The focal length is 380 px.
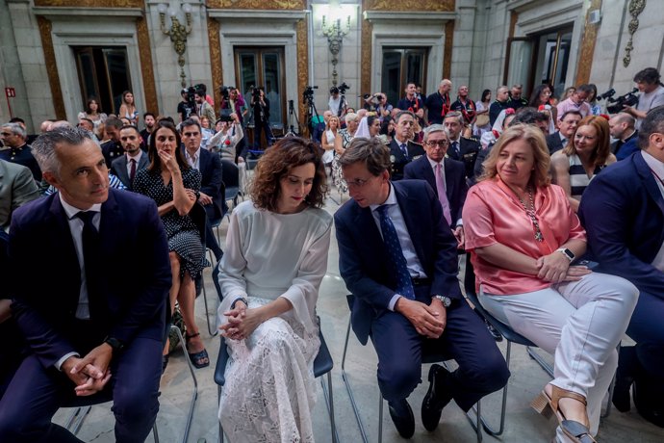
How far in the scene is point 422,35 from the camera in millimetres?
8984

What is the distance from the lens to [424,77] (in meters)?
9.50

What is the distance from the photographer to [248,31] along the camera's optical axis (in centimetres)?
855

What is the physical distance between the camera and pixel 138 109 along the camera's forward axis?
880cm

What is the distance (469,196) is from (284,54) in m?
8.28

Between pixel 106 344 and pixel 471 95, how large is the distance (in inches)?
387

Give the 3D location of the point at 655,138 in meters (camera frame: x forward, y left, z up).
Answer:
(1.70, -1.43, 0.37)

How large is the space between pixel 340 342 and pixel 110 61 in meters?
9.13

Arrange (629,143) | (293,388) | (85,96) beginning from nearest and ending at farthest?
(293,388) → (629,143) → (85,96)

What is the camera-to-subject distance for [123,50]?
8.56 m

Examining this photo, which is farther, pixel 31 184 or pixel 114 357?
pixel 31 184

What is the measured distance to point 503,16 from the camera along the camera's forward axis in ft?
27.2

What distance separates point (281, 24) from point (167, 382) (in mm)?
8382

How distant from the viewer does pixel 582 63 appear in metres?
6.39

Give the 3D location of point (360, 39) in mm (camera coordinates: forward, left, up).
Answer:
(8883, -658, 4225)

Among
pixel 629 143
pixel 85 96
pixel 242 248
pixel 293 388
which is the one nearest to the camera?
pixel 293 388

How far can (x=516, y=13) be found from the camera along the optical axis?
805 cm

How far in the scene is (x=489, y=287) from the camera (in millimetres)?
1776

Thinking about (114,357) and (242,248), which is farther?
(242,248)

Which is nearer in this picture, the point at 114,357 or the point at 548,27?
the point at 114,357

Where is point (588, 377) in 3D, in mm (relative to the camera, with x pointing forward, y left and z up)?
(1371, -917, -556)

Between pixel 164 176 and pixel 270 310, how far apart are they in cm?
140

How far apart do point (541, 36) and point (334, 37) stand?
4.31m
